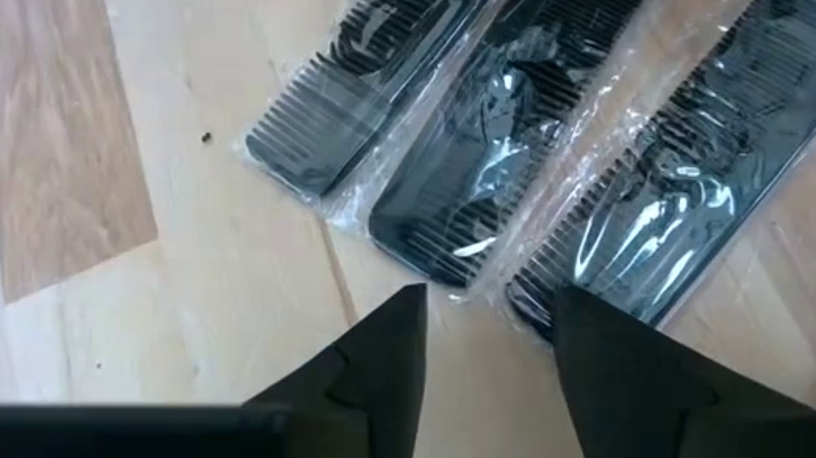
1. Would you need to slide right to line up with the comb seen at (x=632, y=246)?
Yes
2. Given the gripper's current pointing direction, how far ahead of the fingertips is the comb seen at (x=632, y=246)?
Roughly 0.6 centimetres.
